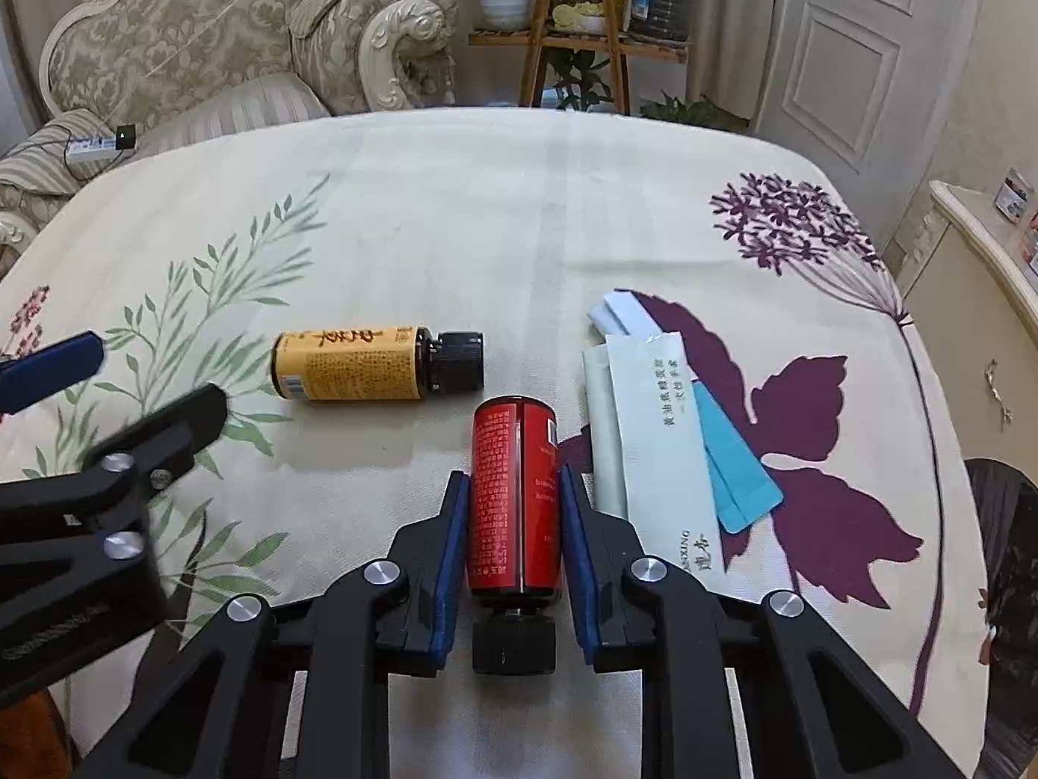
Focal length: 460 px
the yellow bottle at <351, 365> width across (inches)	1
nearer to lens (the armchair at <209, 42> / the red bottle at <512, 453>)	red bottle
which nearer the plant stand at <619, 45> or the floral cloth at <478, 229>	floral cloth
